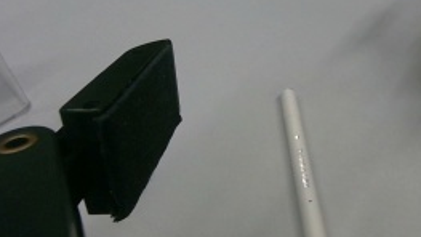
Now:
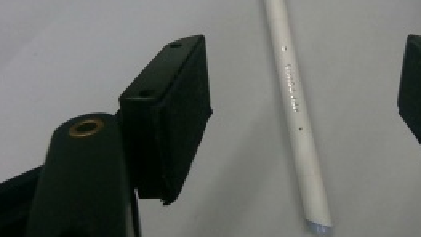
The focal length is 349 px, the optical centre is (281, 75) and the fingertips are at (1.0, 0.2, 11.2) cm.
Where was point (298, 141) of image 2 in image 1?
[308, 211]
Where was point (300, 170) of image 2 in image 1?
out of view
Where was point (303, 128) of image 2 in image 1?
[312, 201]
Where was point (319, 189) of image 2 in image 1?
out of view
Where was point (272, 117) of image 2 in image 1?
[285, 193]
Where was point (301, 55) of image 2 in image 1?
[311, 145]
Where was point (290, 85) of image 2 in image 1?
[302, 165]
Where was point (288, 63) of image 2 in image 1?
[301, 148]
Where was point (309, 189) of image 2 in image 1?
out of view
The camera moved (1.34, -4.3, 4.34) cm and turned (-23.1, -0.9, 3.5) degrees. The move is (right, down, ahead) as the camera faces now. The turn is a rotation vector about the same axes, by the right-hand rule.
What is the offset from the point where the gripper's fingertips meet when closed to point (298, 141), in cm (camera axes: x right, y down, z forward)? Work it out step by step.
Same point in image 1: (308, 211)
Lens distortion: small
Corrected for the turn = (308, 211) rotated by (23.1, 0.9, -3.5) degrees = (315, 62)
Disparity in y = 62 - 141 = -79 px
Pixels from centre = 62 - 75 = -13 px
Depth = (focal length · move down - pixels from centre · move ahead) / disparity = (349 · (-4.3) - (-13) · 4.34) / (-79) = (-1500.7 - (-56.42)) / (-79) = -1444.28 / (-79) = 18.3 cm
Right of the camera = (x - centre x) · depth / focal length = (298 - 281) · 18.3 / 349 = 0.9 cm
Down from the camera = (y - centre y) · depth / focal length = (141 - 75) · 18.3 / 349 = 3.5 cm
Offset = (right, down, depth) - fingertips = (0.9, 3.5, 18.3) - (1.0, 0.2, 11.2) = (-0.1, 3.3, 7.1) cm
Between the fingers? no
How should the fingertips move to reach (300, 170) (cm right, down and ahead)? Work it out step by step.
Same point in image 1: out of view, so can't triangulate
Estimated depth ≈ 18.6 cm
Right of the camera = (x - centre x) · depth / focal length = (300 - 281) · 18.6 / 349 = 1.0 cm
Down from the camera = (y - centre y) · depth / focal length = (170 - 75) · 18.6 / 349 = 5.1 cm
Offset = (right, down, depth) - fingertips = (1.0, 5.1, 18.6) - (1.0, 0.2, 11.2) = (0.0, 4.9, 7.4) cm
Between the fingers? no
